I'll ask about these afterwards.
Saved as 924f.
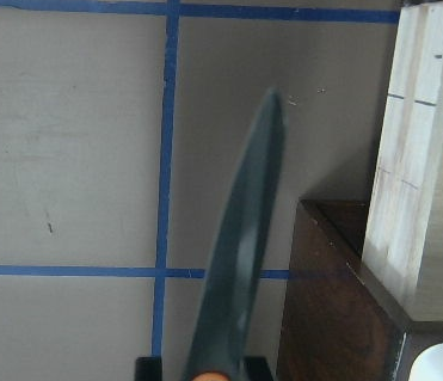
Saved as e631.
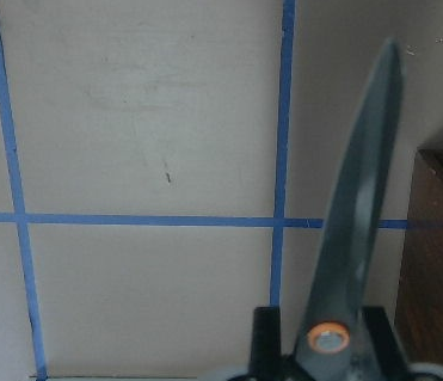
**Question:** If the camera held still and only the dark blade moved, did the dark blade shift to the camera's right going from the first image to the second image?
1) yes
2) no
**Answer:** 1

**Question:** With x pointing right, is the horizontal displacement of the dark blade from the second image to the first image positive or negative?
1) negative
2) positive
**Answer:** 1

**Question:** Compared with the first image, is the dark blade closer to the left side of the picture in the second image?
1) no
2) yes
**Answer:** 1

